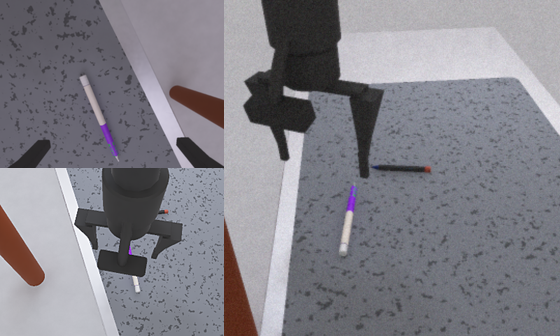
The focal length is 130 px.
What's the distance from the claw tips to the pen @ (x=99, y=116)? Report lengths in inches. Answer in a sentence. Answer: The Euclidean distance from the gripper fingertips to the pen @ (x=99, y=116) is 3.4 inches.
